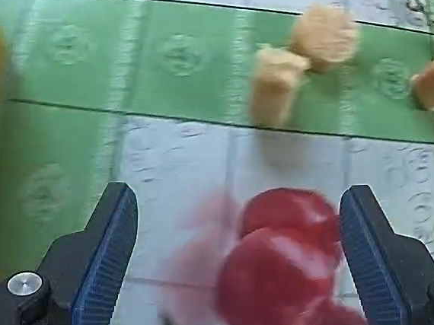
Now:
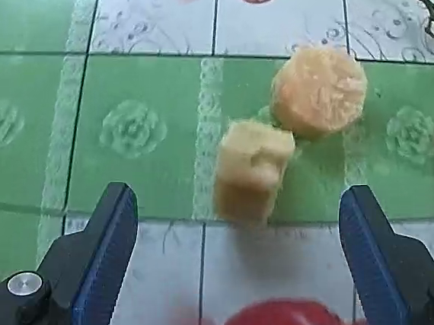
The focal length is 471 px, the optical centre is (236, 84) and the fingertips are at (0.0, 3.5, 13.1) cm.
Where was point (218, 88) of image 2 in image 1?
[248, 31]
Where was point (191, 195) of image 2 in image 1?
[225, 105]
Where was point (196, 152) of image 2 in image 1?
[230, 75]
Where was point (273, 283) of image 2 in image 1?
[284, 174]
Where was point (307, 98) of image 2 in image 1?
[316, 39]
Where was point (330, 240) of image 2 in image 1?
[328, 144]
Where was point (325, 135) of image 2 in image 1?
[327, 67]
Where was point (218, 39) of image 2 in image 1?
out of view
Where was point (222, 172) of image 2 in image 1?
[250, 91]
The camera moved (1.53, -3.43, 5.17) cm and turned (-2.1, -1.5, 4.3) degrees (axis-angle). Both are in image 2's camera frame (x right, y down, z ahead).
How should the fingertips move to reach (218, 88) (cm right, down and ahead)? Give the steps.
Match in image 1: (248, 31)
Lens distortion: small
With the camera's turn undone = (248, 31) rotated by (2.1, 1.5, -4.3) degrees = (256, 12)
Parallax in y = 12 - 88 = -76 px
Pixels from centre = 12 - 84 = -72 px
Depth = (focal length × move down - pixels from centre × move ahead) / parallax = (471 × (-3.43) - (-72) × 5.17) / (-76) = (-1615.53 - (-372.24)) / (-76) = -1243.29 / (-76) = 16.4 cm
Right of the camera = (x - centre x) × depth / focal length = (218 - 236) × 16.4 / 471 = -0.6 cm
Down from the camera = (y - centre y) × depth / focal length = (88 - 84) × 16.4 / 471 = 0.1 cm
From the fingertips = (right, down, depth) - fingertips = (-0.6, 0.1, 16.4) - (0.0, 3.5, 13.1) = (-0.6, -3.4, 3.3) cm
Between the fingers? no
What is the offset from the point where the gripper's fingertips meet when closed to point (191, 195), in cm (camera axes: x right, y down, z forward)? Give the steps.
Match in image 1: (225, 105)
Lens distortion: small
With the camera's turn undone = (225, 105) rotated by (2.1, 1.5, -4.3) degrees = (238, 88)
Parallax in y = 88 - 195 = -107 px
Pixels from centre = 88 - 84 = 4 px
Depth = (focal length × move down - pixels from centre × move ahead) / parallax = (471 × (-3.43) - 4 × 5.17) / (-107) = (-1615.53 - 20.68) / (-107) = -1636.21 / (-107) = 15.3 cm
Right of the camera = (x - centre x) × depth / focal length = (191 - 236) × 15.3 / 471 = -1.5 cm
Down from the camera = (y - centre y) × depth / focal length = (195 - 84) × 15.3 / 471 = 3.6 cm
From the fingertips = (right, down, depth) - fingertips = (-1.5, 3.6, 15.3) - (0.0, 3.5, 13.1) = (-1.5, 0.1, 2.2) cm
Between the fingers? no
